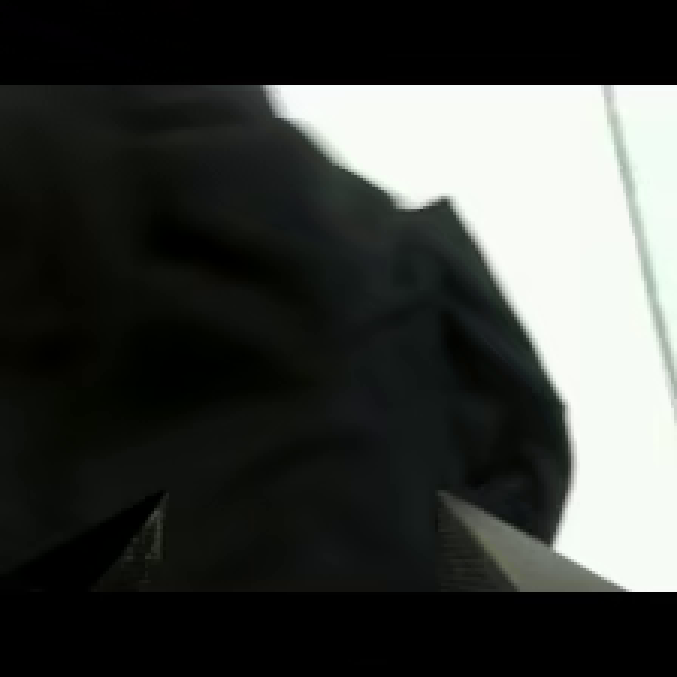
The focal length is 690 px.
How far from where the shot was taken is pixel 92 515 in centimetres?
24.9

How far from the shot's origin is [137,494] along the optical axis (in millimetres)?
255

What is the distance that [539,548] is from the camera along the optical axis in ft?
0.50

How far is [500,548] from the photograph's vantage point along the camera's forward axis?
0.502 feet

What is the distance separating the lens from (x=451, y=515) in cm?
17.8

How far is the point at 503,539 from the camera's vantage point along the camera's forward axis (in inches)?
6.24
